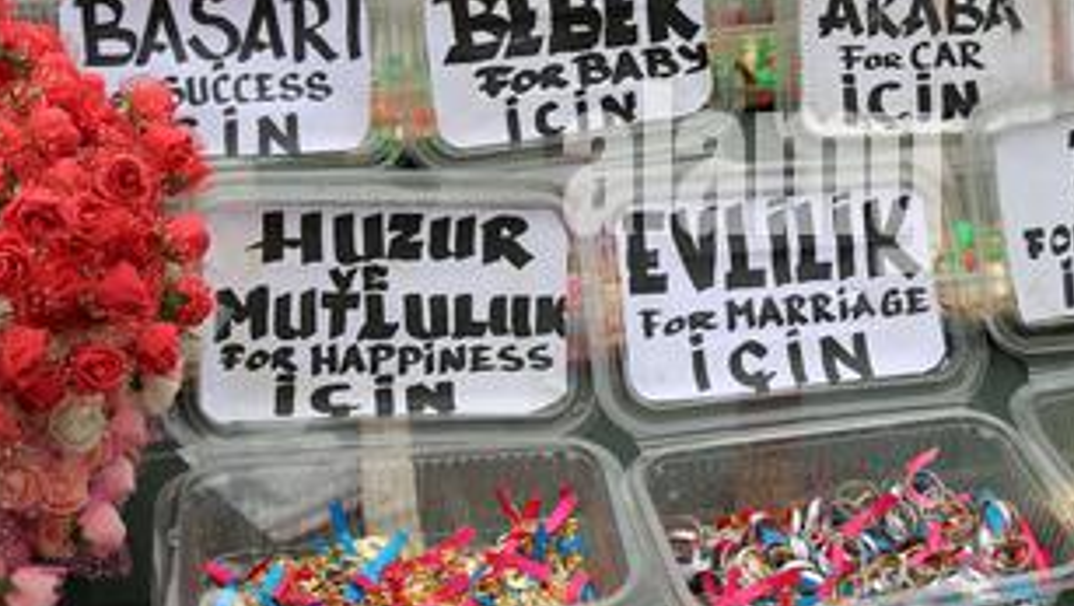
Lengthwise, the white paper sign near (383, 313) comes in at around 13.4 cm.
From the lens, the white paper sign near (383, 313) is about 98.0 cm away.
